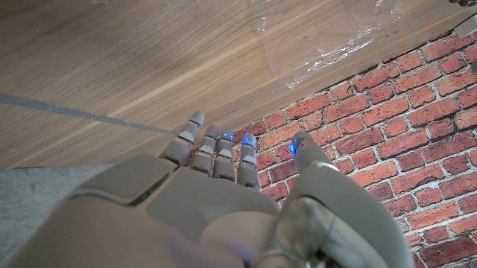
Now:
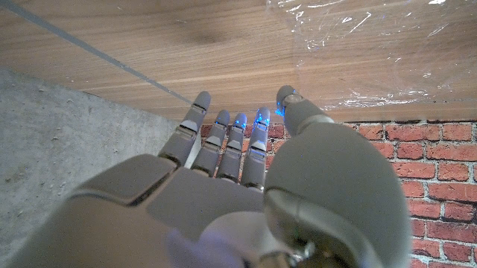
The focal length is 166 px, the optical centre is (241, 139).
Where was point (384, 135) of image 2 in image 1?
[354, 90]
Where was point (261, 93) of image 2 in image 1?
[230, 86]
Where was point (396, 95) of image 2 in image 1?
[356, 39]
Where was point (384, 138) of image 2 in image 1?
[355, 92]
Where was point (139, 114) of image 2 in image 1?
[104, 169]
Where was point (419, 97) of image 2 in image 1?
[375, 35]
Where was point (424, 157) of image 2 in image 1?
[394, 94]
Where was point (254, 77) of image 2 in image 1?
[218, 66]
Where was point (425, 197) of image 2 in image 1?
[410, 128]
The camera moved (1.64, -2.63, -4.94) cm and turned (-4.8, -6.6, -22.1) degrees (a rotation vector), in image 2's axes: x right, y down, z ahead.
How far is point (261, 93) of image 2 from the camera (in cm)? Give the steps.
Same point in image 1: (230, 86)
Lens distortion: small
Without the rotation = (230, 86) rotated by (4.8, 6.6, 22.1) degrees = (273, 74)
Shift in y = 74 − 93 = -19 px
Pixels from centre = 74 − 139 = -65 px
Depth = (focal length × move down − pixels from centre × move ahead) / shift = (166 × (-2.63) − (-65) × (-4.94)) / (-19) = (-436.58 − 321.1) / (-19) = -757.68 / (-19) = 39.9 cm
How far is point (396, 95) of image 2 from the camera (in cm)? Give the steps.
Same point in image 1: (356, 39)
Lens distortion: small, but non-square pixels can throw off triangulation
Depth by eye ≈ 39.0 cm
